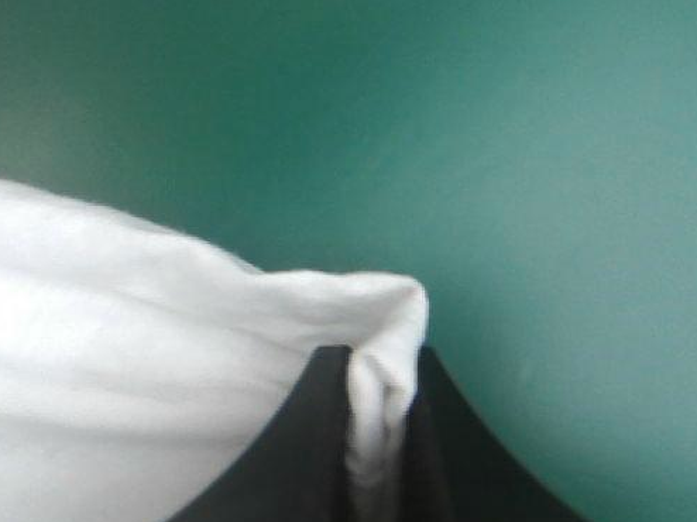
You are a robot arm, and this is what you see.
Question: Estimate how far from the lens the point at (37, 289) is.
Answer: I'd say 13.1 cm.

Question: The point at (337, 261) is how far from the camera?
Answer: Roughly 12.4 cm.

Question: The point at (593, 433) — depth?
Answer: About 11.8 cm from the camera.

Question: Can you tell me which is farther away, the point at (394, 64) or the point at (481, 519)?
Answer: I'd go with the point at (394, 64).

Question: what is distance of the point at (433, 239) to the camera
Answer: Close to 12.2 cm.

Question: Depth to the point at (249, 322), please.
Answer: It's roughly 12.7 cm from the lens.

